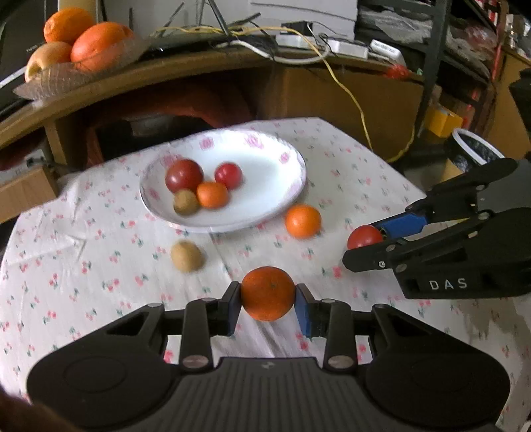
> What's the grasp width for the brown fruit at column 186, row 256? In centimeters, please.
2.6 centimeters
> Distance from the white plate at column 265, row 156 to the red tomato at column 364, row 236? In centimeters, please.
18.0 centimeters
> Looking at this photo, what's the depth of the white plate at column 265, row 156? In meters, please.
0.307 meters
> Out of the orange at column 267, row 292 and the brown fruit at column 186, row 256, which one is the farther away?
The brown fruit
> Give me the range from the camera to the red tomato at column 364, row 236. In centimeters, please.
17.7 centimeters
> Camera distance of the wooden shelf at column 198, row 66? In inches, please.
11.6 inches
